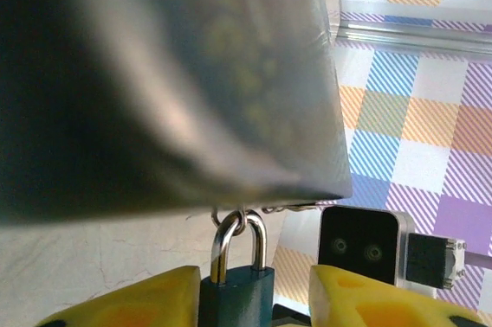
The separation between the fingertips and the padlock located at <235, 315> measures 1.2cm.
